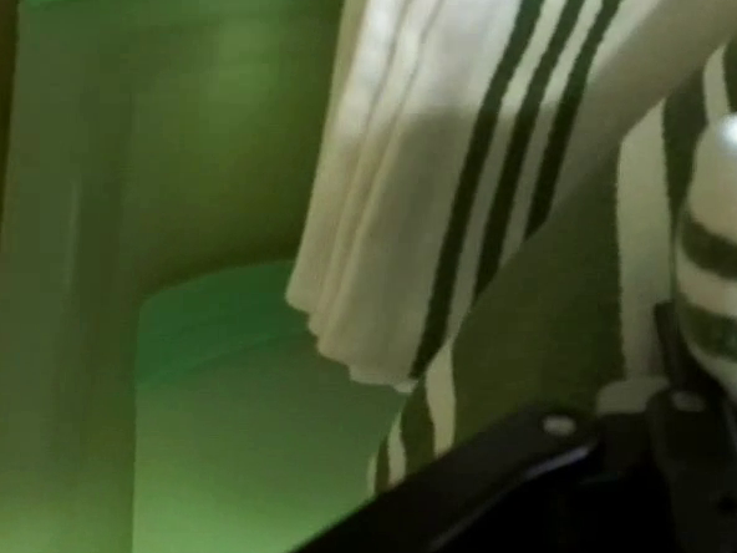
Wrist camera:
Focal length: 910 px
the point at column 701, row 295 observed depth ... 133 millimeters
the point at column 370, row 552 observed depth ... 98 millimeters
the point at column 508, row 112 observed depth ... 247 millimeters
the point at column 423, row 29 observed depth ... 228 millimeters
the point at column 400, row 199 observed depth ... 246 millimeters
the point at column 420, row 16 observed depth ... 226 millimeters
